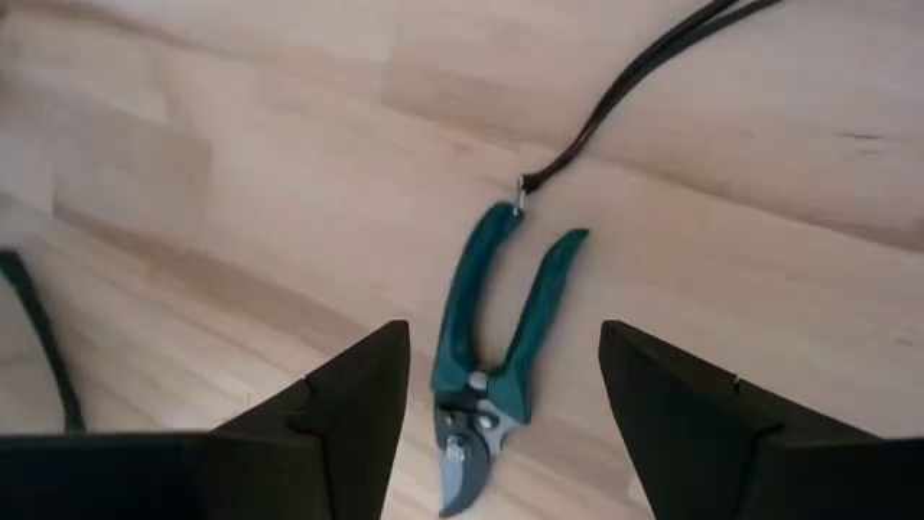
Which way, up or down in its own camera frame, should the end effector shift to point directly at the shears near <508, 390>? Answer in a sentence.
=> In image space, the end effector points at the shears near <508, 390> after moving down.
what's the forward distance to the shears near <508, 390> from the fingertips along the gripper's axis
Answer in a sentence.
=> The gripper's remaining advance to be level with the shears near <508, 390> is 8 cm.
